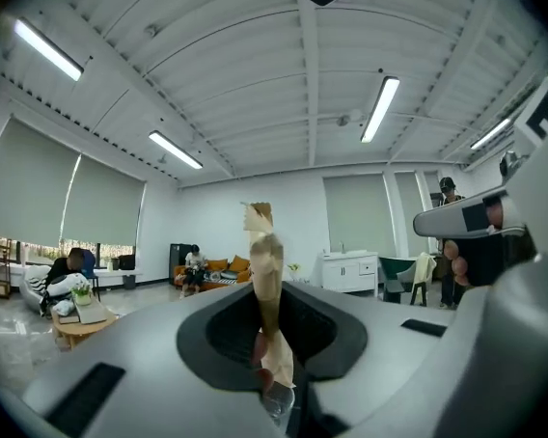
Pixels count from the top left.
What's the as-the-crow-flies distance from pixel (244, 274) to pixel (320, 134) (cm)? Approx. 290.5 cm.
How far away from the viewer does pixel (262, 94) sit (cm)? Approx. 146.5 cm.
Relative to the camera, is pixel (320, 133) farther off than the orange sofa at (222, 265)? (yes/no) No.
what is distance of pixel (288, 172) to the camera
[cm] Approx. 327.8 cm.
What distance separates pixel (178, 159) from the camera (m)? Approx. 2.726 m.
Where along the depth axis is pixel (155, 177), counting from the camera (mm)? Approx. 3016 mm.
